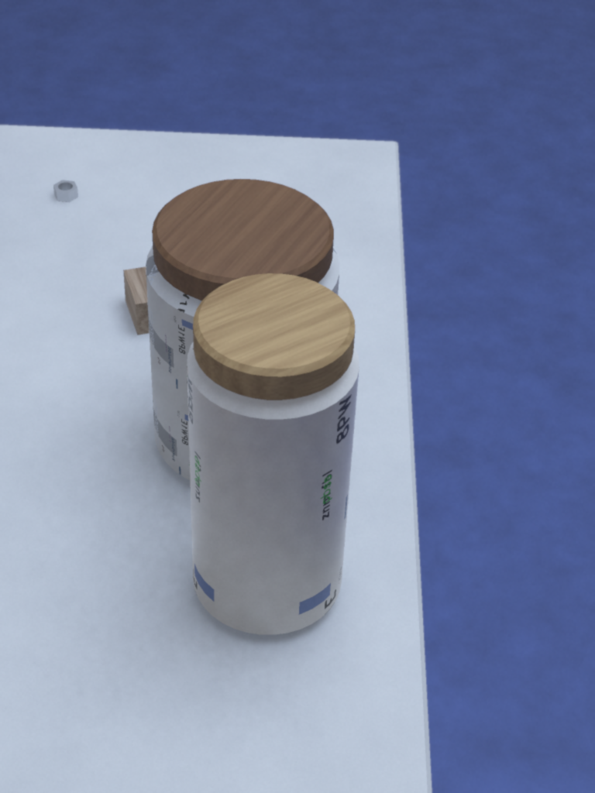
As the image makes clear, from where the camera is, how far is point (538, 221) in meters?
2.19

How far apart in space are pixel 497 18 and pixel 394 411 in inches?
86.61

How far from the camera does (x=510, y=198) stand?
2239 mm

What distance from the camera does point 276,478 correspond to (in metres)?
0.51

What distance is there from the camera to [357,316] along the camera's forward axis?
2.424 feet

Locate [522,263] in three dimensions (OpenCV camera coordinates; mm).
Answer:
(346, -204, 2106)

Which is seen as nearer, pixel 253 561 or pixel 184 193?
pixel 253 561

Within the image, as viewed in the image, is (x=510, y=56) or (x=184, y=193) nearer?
(x=184, y=193)

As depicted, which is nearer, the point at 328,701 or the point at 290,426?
the point at 290,426

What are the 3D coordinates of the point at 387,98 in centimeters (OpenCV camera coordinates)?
(16.3, -53.7, 246.8)

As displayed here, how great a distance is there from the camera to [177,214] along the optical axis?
0.59 m

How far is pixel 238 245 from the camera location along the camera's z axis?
571 mm

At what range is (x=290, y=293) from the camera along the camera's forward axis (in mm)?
510

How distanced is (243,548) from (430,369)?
139.7 cm

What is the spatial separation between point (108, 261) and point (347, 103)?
1752 mm

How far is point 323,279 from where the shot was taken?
1.908ft

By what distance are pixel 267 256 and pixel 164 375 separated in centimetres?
7.8

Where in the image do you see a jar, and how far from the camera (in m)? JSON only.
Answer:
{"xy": [270, 450], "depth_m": 0.498}
